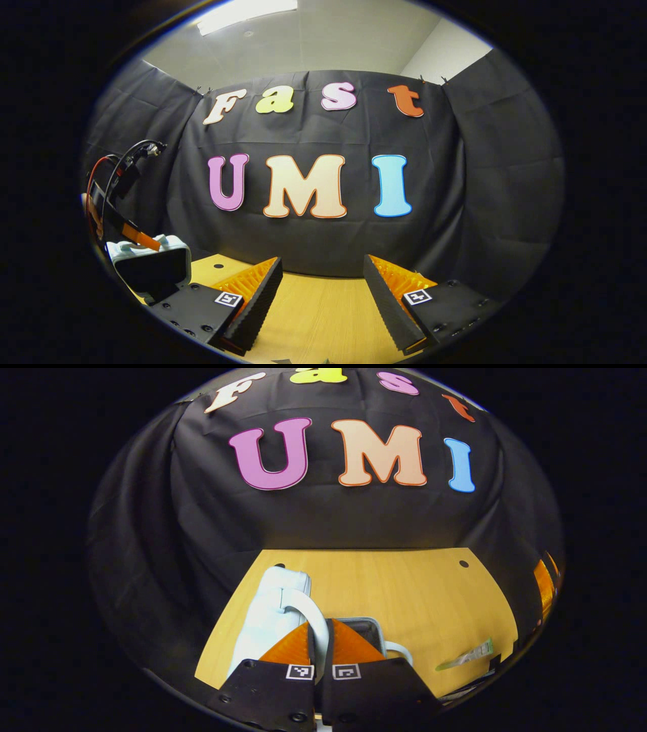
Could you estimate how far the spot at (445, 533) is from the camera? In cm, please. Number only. 58.6
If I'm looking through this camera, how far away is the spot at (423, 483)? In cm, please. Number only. 46.7
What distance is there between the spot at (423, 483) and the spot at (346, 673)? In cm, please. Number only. 66.4
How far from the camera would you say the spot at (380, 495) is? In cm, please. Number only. 52.9
